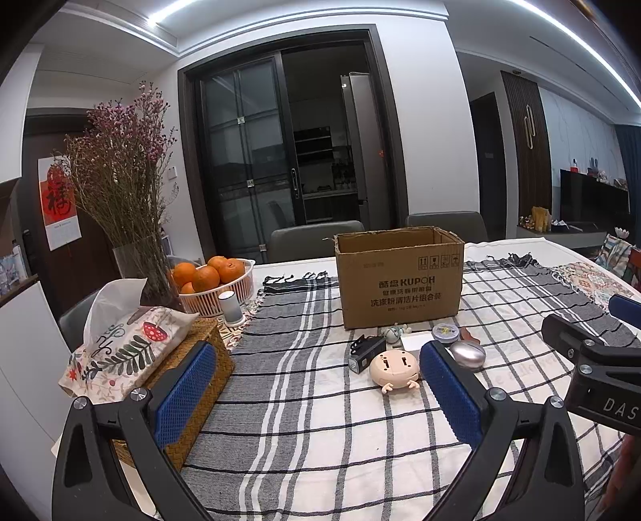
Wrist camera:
Tell me the distance from the camera to the point at [243, 179]. (in feet) Answer: 6ft
Is distance camera to the point at [213, 334] smaller than 0.7ft? Answer: No
Depth-wise, how much farther is the point at [300, 89] than the point at [464, 271], in feet? Answer: 8ft
Between the point at [121, 329] and the point at [432, 205], which is nearer the lens? Answer: The point at [121, 329]
I need the actual distance from the point at [121, 329] to the point at [243, 179], not the on-screen one. (in feet) Answer: 6ft
camera to the point at [258, 126] distance pls
(in feet) Answer: 5ft
